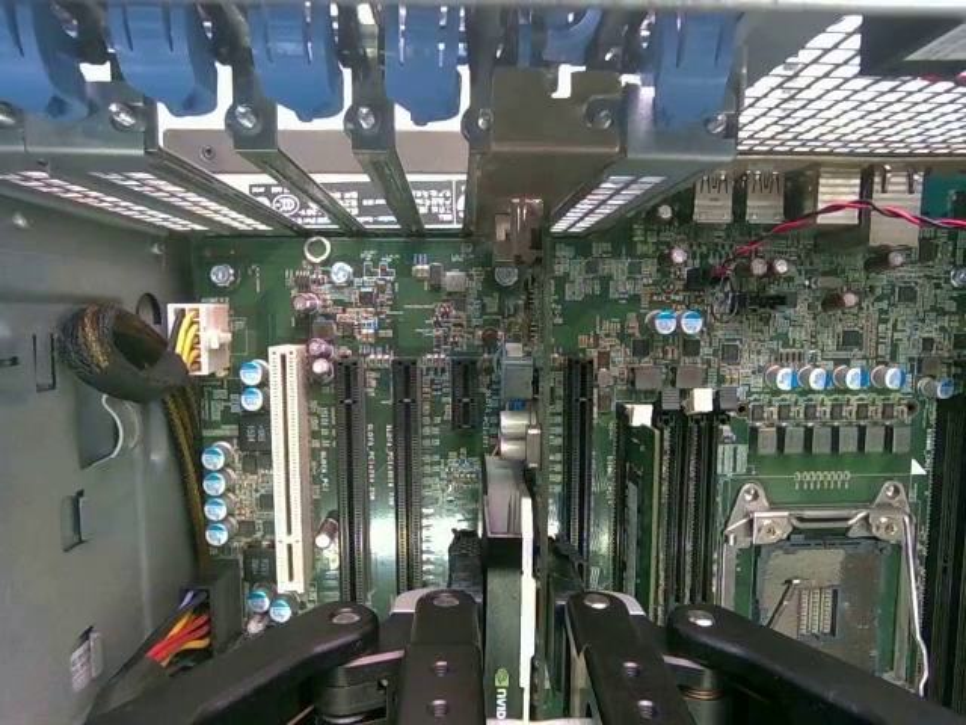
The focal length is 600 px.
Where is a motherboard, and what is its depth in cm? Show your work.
Pixel: (719, 434)
Opposite edges: (202, 417), (932, 459)
Apparent span = √((932 − 202)² + (459 − 417)²) = 731 px
Real span ≈ 27.4 cm
Depth = focal length × real span / apparent span = 600 × 27.4 / 731 = 22.5 cm
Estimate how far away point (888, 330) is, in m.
0.22
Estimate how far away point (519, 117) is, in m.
0.10
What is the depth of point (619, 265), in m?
0.21
